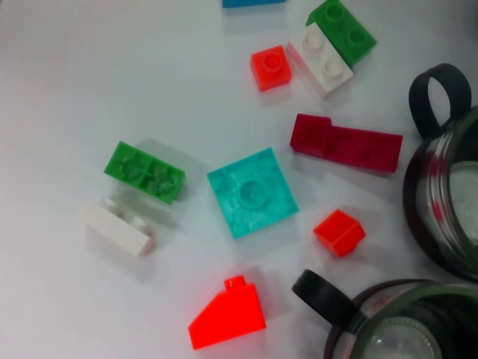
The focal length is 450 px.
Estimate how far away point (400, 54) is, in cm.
22.3
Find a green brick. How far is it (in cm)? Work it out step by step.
Pixel: (143, 171)
Endpoints: (112, 156), (180, 189)
Apparent span = sqrt((180 - 112)**2 + (189 - 156)**2) = 76 px
Real span ~ 3.3 cm
Distance from the camera = focal length * real span / apparent span = 450 * 3.3 / 76 = 19.5 cm
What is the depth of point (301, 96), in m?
0.216
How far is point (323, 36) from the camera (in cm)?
21.4
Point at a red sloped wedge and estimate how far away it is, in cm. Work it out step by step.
Pixel: (228, 315)
Endpoints: (193, 320), (258, 299)
Apparent span = sqrt((258 - 193)**2 + (320 - 299)**2) = 68 px
Real span ~ 2.8 cm
Distance from the camera = focal length * real span / apparent span = 450 * 2.8 / 68 = 18.5 cm
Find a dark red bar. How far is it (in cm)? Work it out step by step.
Pixel: (345, 141)
Endpoints: (292, 131), (398, 156)
Apparent span = sqrt((398 - 292)**2 + (156 - 131)**2) = 109 px
Real span ~ 4.8 cm
Distance from the camera = focal length * real span / apparent span = 450 * 4.8 / 109 = 19.8 cm
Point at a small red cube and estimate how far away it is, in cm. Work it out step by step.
Pixel: (340, 231)
Endpoints: (325, 218), (354, 247)
Apparent span = sqrt((354 - 325)**2 + (247 - 218)**2) = 41 px
Real span ~ 1.7 cm
Distance from the camera = focal length * real span / apparent span = 450 * 1.7 / 41 = 18.7 cm
